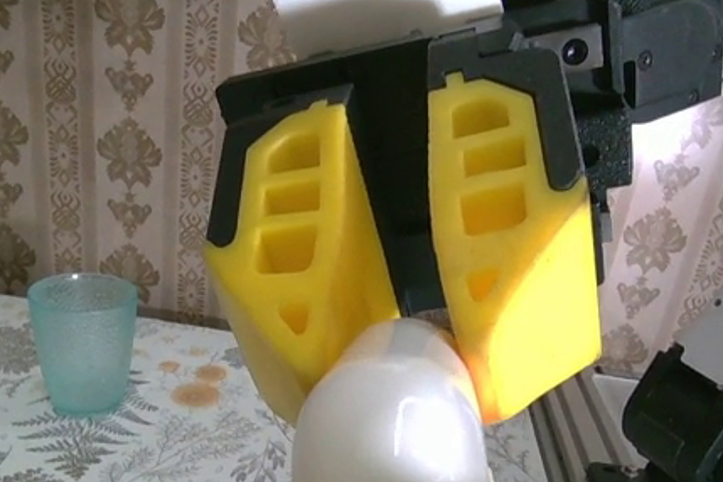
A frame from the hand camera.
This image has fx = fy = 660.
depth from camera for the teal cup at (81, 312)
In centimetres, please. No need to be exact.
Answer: 47
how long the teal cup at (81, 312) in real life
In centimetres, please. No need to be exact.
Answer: 11
